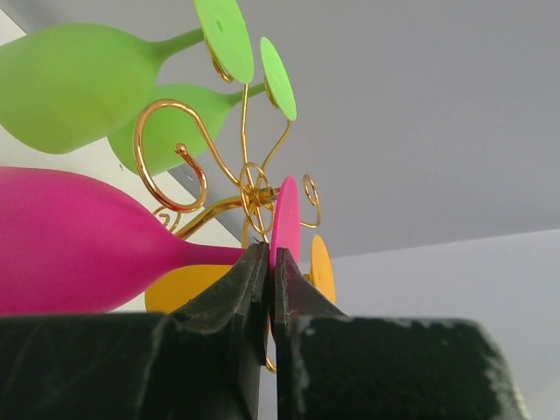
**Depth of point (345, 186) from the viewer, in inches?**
Point (345, 186) sits about 30.6 inches away.

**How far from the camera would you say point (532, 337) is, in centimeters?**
Maybe 80.4 centimeters.

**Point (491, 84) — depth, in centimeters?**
Close to 54.5 centimeters.

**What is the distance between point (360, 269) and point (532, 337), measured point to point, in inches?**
I'd say 17.5 inches.

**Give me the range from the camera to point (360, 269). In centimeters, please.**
It's about 103.0 centimeters away.

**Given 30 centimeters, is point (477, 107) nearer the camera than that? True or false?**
false

